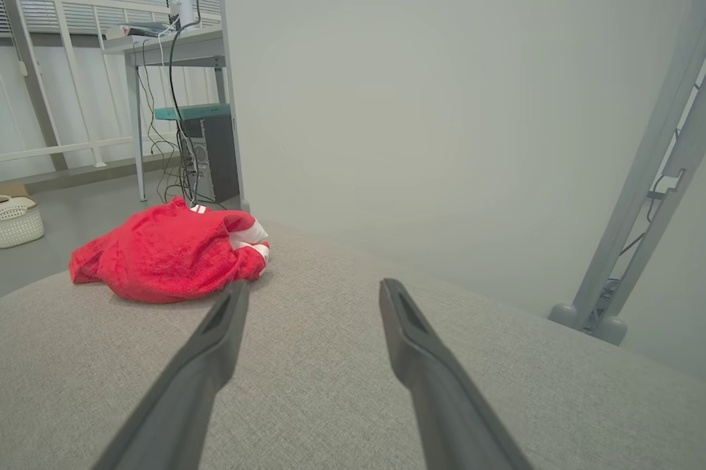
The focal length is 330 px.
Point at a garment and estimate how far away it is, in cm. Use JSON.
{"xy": [182, 250], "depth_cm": 34.3}
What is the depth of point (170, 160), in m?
2.443
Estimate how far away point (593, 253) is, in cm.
51.5
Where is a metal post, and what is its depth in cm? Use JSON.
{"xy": [23, 43], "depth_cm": 166.2}
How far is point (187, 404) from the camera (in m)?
0.065
